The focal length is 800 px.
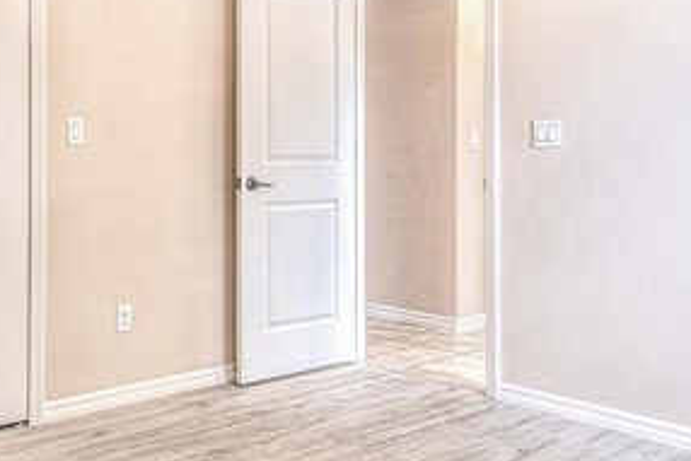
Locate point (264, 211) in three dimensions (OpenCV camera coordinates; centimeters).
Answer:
(-39, -9, 377)

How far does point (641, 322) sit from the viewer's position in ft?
11.0

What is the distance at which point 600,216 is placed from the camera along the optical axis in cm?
340

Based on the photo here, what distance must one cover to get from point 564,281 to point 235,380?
1.49 metres

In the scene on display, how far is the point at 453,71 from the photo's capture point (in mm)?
5078

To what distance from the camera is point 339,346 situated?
4176 mm

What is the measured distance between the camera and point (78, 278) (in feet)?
10.4

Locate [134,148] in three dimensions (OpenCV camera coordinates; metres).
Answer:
(-0.90, -0.35, 3.32)

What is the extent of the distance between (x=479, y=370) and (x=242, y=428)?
1476 mm

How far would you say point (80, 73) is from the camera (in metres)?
3.09

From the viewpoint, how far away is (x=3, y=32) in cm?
280

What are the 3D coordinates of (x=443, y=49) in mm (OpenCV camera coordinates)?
(584, -1133, 5106)

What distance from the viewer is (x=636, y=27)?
3.25m

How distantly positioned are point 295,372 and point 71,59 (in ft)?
6.08

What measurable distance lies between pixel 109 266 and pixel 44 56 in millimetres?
913

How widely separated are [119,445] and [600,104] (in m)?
2.25

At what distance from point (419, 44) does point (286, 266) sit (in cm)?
204

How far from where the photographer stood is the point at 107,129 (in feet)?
10.6
